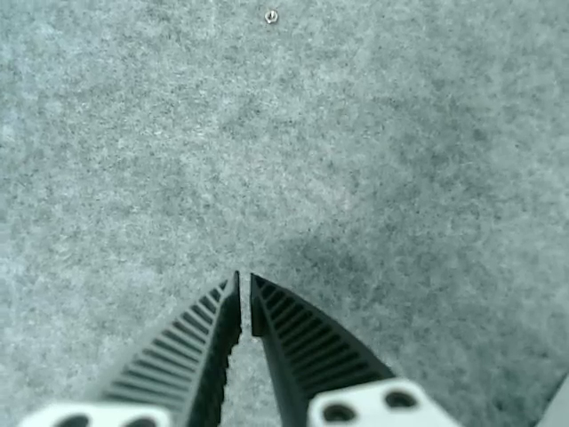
How far back from the lens is the spot at pixel (428, 307)? Answer in a sentence.
Answer: The spot at pixel (428, 307) sits about 16.5 cm away.
i need the depth for the spot at pixel (251, 341)
Answer in a sentence.
Answer: It's about 16.0 cm away.
Quick one: depth of the spot at pixel (149, 20)? Tell me briefly.
Answer: Somewhere near 16.8 cm.
distance from camera to the spot at pixel (140, 133)? Tell me briefly.
Answer: 16.5 cm from the camera.
how far the spot at pixel (140, 133) from the spot at pixel (164, 68)
Tell me briefly.
Answer: Straight line: 2.9 cm.
So how far away from us is the spot at pixel (519, 296) in this picture? Answer in a sentence.
Answer: It's roughly 16.8 cm from the lens.
Guess how far the spot at pixel (194, 156) is from the lens. Tell me briefly.
Answer: Estimated at 16.5 cm.
